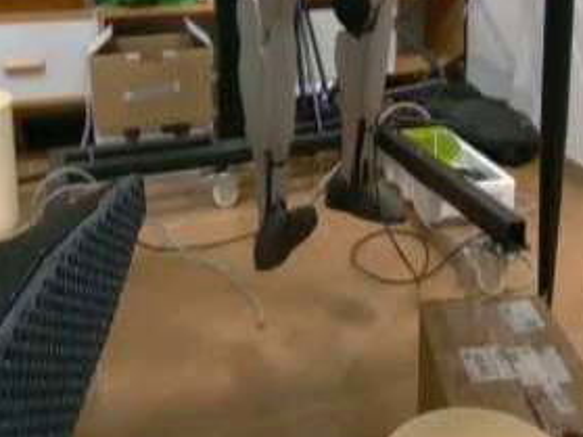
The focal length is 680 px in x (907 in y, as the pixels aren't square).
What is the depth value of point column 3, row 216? It's 182.7 cm away.
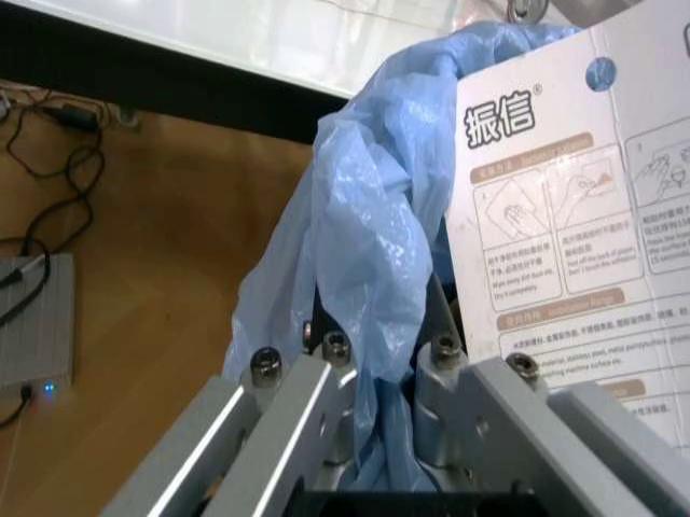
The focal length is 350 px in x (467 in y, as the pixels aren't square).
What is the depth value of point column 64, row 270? It's 83.8 cm away.
